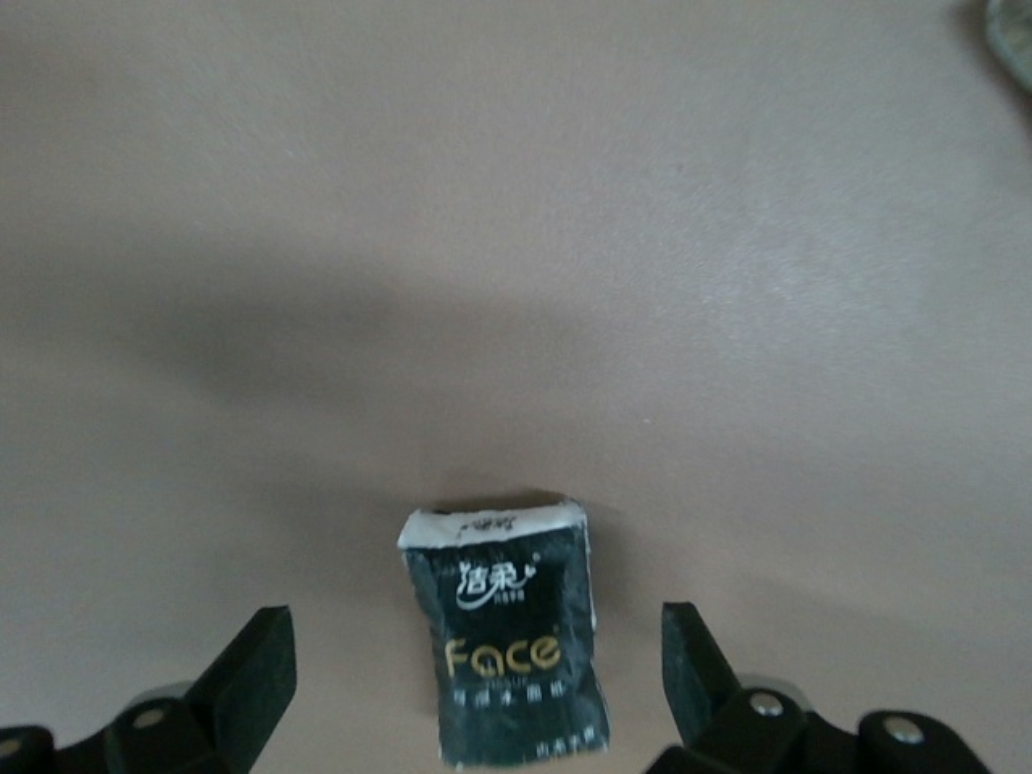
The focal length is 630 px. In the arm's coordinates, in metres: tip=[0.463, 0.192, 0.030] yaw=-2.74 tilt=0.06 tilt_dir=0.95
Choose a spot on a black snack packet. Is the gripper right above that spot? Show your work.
Black snack packet: pixel (508, 637)
Where the gripper would land: (478, 616)
Gap right in the image: about 0.007 m
Gap up in the image: about -0.003 m
Image right, in the arm's axes = (cos(yaw), sin(yaw)) = (cos(-2.74), sin(-2.74)) = (-0.920, -0.391)
Image up, in the arm's axes = (-sin(yaw), cos(yaw)) = (0.391, -0.920)
Move = gap right * image right + gap up * image up = 0.007 * (-0.920, -0.391) + (-0.003) * (0.391, -0.920) = (-0.008, 0.000) m
Target = tip + move = (0.463, 0.192) + (-0.008, 0.000) = (0.455, 0.192) m
Length of the move = sqrt((-0.008)^2 + 0.000^2) = 0.008 m
Lined up (within 0.02 m)? 0.008 < 0.02, so yes
